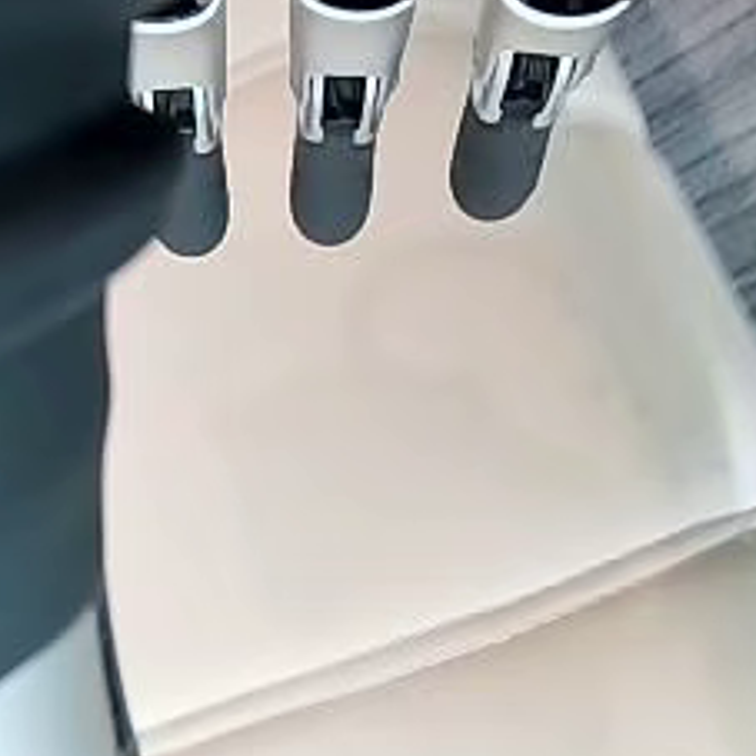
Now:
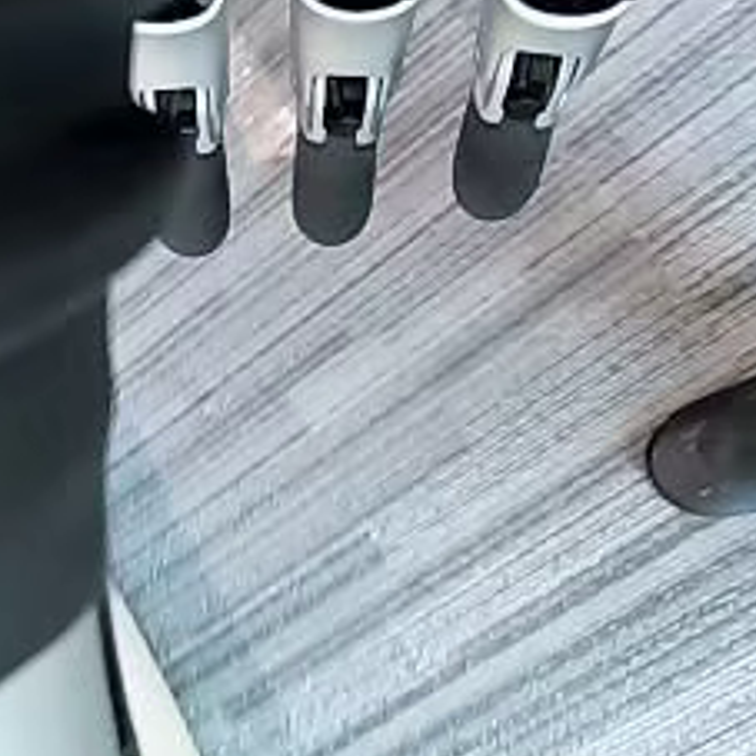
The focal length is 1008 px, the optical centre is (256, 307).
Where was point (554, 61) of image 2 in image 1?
on the gripper
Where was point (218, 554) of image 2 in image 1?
out of view
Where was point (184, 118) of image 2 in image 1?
on the gripper
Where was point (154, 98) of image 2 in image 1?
on the gripper
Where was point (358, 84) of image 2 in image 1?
on the gripper
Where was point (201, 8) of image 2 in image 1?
on the gripper
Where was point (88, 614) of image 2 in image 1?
on the gripper
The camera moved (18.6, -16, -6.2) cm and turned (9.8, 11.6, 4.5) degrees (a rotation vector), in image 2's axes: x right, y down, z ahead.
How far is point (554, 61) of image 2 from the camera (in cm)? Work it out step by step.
Same point in image 1: it moves with the camera, so can't triangulate
Depth by eye ≈ 14.7 cm
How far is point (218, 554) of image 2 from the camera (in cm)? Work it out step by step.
Same point in image 1: out of view, so can't triangulate
Depth by eye ≈ 65.5 cm
